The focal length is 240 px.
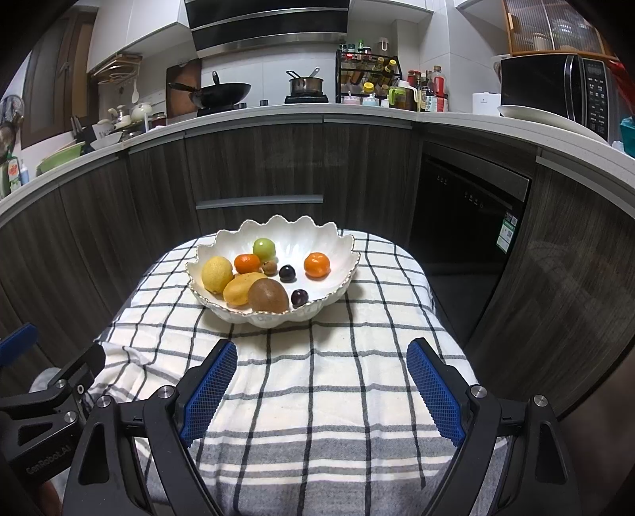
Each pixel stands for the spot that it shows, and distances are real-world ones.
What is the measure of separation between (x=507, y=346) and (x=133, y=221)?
5.104 feet

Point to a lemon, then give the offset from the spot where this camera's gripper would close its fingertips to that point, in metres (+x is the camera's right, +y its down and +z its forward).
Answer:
(217,274), offset (-0.164, -0.036, 0.232)

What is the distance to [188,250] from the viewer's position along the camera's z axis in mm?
538

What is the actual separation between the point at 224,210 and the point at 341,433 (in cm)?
102.9

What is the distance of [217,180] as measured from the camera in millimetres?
942

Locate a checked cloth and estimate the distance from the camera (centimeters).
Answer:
(337, 389), 26.5 centimeters

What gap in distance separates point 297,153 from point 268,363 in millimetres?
841

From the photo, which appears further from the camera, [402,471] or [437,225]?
[437,225]

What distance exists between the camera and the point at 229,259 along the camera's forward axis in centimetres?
45.8

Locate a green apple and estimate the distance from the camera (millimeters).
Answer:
(264,248), 446 millimeters

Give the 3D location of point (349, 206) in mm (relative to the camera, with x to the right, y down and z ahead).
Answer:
(120, -288, 1023)

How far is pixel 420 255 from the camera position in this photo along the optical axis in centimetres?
95.7

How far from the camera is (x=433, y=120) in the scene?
64.1 centimetres

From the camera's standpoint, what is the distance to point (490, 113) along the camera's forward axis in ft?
2.016

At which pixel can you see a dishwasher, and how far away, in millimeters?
(468, 206), 575 millimeters

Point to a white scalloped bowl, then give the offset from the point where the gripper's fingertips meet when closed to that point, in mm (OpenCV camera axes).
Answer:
[301,238], offset (-41, -109, 369)

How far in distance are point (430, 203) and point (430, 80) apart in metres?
0.581

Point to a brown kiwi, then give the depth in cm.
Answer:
(268,295), 32.8 cm

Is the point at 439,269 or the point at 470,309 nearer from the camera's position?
the point at 470,309

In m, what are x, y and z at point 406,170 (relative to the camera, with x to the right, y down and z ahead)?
(0.356, -0.433, 0.917)

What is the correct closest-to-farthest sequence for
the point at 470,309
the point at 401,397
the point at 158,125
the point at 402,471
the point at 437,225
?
the point at 402,471, the point at 401,397, the point at 470,309, the point at 437,225, the point at 158,125

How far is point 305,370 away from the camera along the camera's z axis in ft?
0.942

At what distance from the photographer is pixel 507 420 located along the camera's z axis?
0.178 ft
